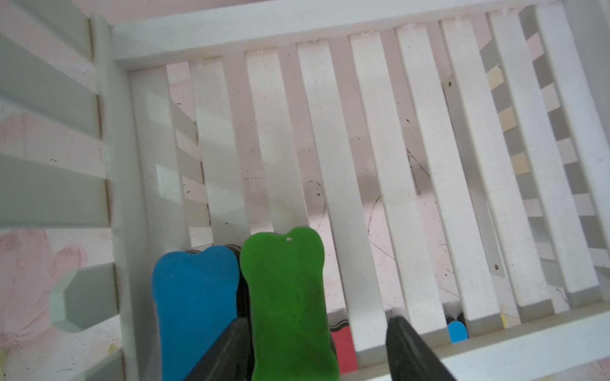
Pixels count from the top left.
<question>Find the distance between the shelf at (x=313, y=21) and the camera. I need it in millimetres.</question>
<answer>The shelf at (x=313, y=21) sits about 139 mm away.</answer>
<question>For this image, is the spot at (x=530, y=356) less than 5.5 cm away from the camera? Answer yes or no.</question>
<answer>no</answer>
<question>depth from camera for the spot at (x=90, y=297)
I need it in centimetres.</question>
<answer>Approximately 10.1 cm.</answer>
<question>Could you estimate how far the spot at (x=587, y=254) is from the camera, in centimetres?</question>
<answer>Its depth is about 13.1 cm.</answer>
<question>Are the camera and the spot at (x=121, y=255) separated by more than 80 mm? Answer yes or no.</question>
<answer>yes</answer>
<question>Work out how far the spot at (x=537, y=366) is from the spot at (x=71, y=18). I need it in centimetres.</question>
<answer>They're about 26.8 cm apart.</answer>
